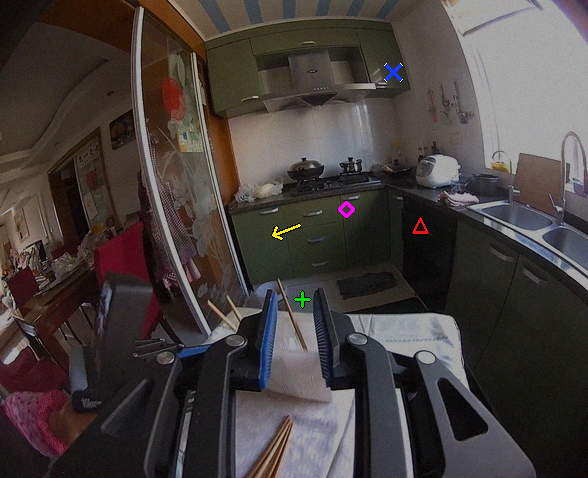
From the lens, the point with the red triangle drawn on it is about 1.2 m away.
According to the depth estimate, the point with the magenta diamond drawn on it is 1.7 m from the camera.
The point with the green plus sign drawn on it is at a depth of 1.8 m.
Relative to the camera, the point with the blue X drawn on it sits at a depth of 1.4 m.
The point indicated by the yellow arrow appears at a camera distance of 1.8 m.
